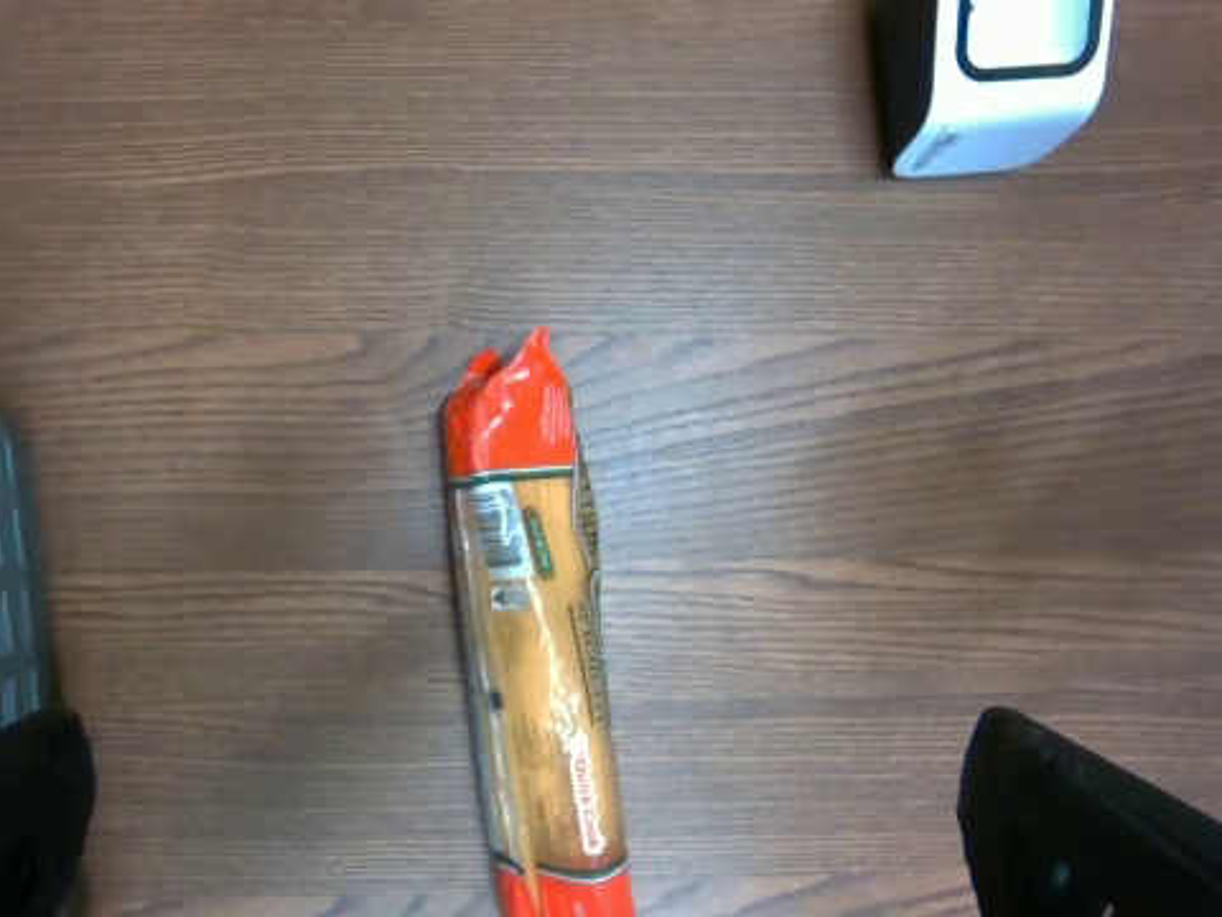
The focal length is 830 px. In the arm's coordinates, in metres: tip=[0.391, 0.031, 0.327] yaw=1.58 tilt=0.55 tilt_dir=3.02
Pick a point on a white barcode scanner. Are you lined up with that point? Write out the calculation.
White barcode scanner: at (994, 64)
Going straight down, the gripper lands at: (462, 589)
Gap right in the picture ≈ 0.251 m
Gap up in the picture ≈ 0.254 m
Picture right, in the arm's axes = (cos(yaw), sin(yaw)) = (cos(1.58), sin(1.58)) = (-0.009, 1.000)
Picture up, in the arm's axes = (-sin(yaw), cos(yaw)) = (-1.000, -0.009)
Move = gap right × picture right + gap up × picture up = 0.251 × (-0.009, 1.000) + 0.254 × (-1.000, -0.009) = (-0.256, 0.249) m
Target = tip + move = (0.391, 0.031) + (-0.256, 0.249) = (0.135, 0.280) m
Distance to move = √((-0.256)² + 0.249²) = 0.357 m
Lined up (within 0.02 m)? 0.357 ≥ 0.02, so no
